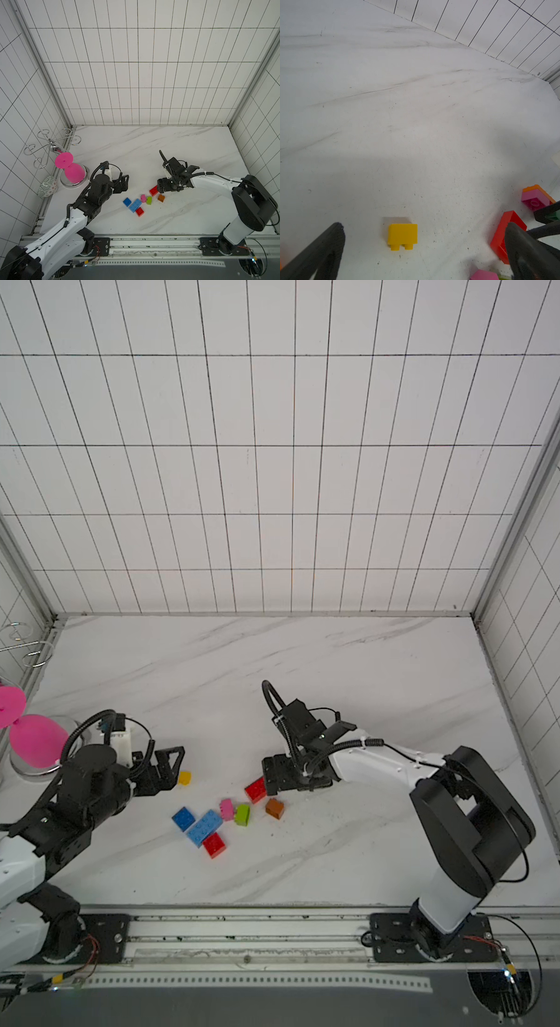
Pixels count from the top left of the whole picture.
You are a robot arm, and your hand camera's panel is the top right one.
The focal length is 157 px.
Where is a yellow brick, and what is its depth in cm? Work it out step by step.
Location: (402, 235)
Edges: (387, 237), (417, 237)
Apparent size = 417 - 387 = 30 px
True size ≈ 3.4 cm
Depth = focal length · true size / apparent size = 157 · 3.4 / 30 = 17.8 cm
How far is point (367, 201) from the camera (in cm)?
18.9
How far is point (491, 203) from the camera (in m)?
0.268
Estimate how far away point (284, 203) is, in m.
0.156
